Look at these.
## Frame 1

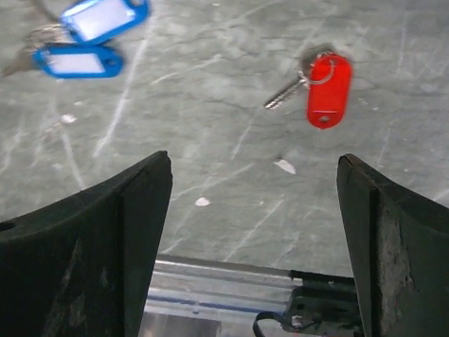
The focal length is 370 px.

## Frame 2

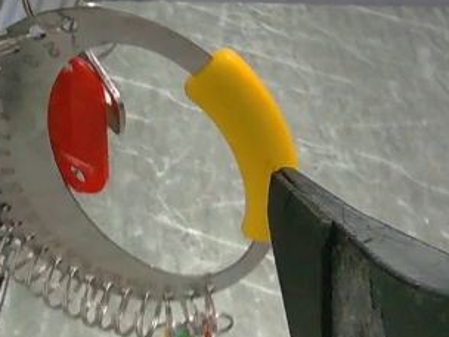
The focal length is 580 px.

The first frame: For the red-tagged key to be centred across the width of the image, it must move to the left.
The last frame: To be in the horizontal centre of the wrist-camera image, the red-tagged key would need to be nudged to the right.
